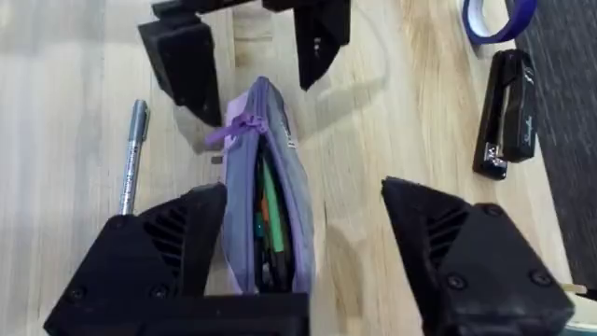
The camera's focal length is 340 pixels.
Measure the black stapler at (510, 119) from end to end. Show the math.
Actual size: about 17.1 cm
Edges: (499, 179), (523, 51)
Size in the image = sqrt((523 - 499)^2 + (179 - 51)^2) = 130 px
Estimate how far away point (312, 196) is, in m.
0.380
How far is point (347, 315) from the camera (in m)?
0.360
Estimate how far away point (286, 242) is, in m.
0.284
